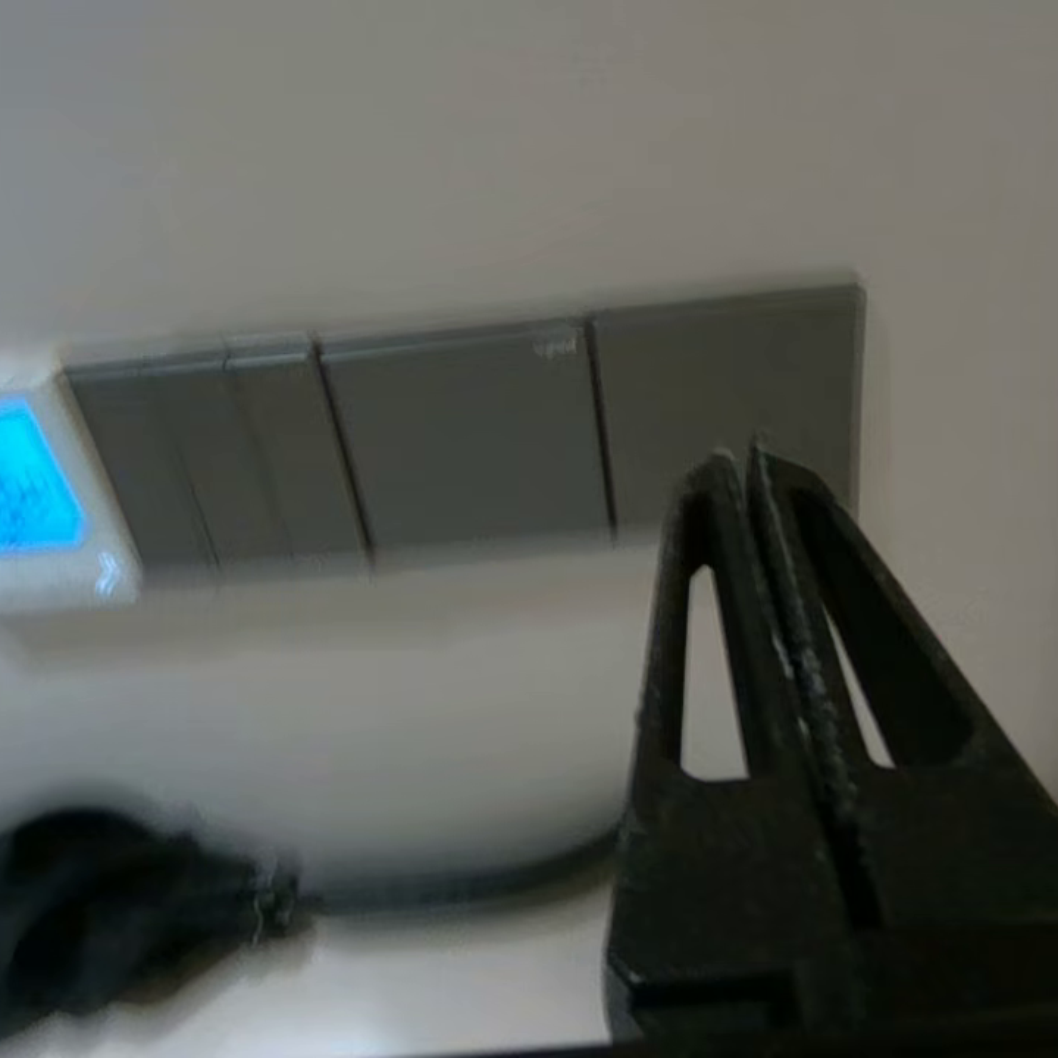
Tell me if the dark grey switch plates would slide into a 40 millimeters opening without touching the sides.
No.
Where along the depth axis is the dark grey switch plates, counting from the camera?
Approximately 313 millimeters.
